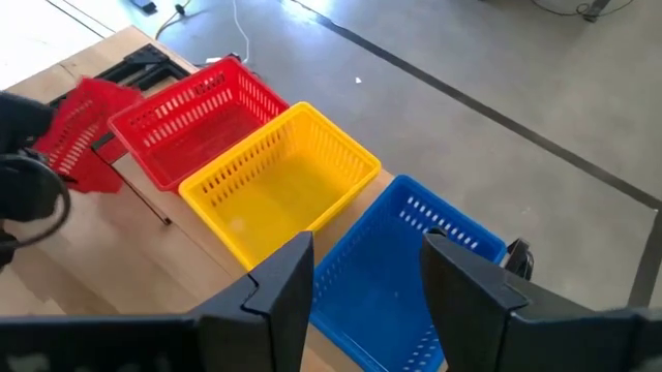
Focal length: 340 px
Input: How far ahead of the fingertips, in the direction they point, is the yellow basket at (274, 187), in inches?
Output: About 9.5 inches along the axis.
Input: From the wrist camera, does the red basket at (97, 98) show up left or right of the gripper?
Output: Going by the photo, left.
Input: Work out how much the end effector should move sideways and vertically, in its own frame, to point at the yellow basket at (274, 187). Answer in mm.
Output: It's 78 millimeters left and 71 millimeters down.
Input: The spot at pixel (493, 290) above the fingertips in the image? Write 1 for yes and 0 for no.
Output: 0.
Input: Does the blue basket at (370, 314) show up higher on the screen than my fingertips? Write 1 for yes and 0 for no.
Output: 0.
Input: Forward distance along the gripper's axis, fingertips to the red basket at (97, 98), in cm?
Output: Roughly 27.2 centimeters ahead of the tips.
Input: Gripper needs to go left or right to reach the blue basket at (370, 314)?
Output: I'd say right.
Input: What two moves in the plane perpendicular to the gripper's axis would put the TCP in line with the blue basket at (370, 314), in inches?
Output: You'd move 0.8 inches right and 6.5 inches down.
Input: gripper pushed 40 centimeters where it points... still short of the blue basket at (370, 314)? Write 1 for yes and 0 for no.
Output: 0
